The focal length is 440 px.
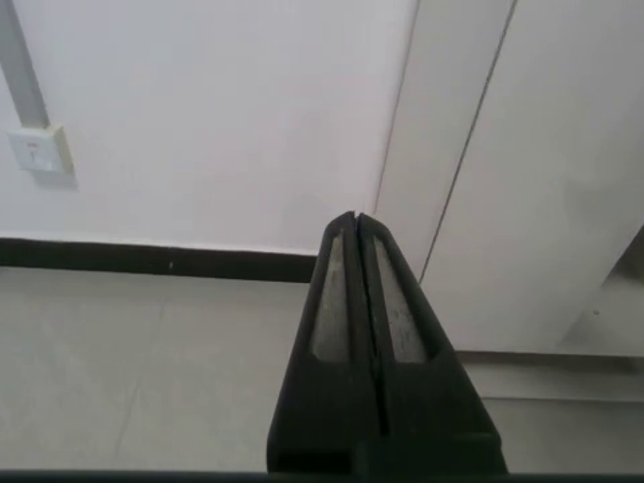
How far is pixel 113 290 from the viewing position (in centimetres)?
83.8

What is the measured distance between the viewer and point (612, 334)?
77.1 centimetres

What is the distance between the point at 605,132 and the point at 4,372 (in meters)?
0.93

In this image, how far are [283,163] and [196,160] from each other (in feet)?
0.49

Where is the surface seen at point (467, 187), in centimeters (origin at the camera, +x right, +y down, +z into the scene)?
(16.5, -6.2, 49.7)

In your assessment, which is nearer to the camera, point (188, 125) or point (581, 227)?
point (581, 227)

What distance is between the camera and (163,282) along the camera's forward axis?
0.86 m

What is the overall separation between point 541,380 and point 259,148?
681 millimetres

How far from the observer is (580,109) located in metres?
0.45

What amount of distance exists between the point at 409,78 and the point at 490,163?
22.1 centimetres

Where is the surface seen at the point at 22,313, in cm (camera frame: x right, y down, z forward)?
(-54.9, 13.1, 78.3)

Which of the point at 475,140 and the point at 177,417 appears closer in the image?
the point at 475,140

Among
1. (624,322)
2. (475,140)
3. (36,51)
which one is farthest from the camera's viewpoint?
(624,322)

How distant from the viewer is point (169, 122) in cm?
70.7

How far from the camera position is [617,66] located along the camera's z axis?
1.402 feet

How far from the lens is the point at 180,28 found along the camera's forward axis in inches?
24.99

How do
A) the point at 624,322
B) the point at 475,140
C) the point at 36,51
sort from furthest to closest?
the point at 624,322
the point at 36,51
the point at 475,140

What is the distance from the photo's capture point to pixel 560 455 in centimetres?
74.6

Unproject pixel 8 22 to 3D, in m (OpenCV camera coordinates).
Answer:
(-0.440, -0.308, 0.604)

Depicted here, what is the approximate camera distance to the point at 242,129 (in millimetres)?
722

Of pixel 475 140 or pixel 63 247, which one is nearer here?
pixel 475 140

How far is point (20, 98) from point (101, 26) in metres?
0.17

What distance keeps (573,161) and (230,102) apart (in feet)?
1.63
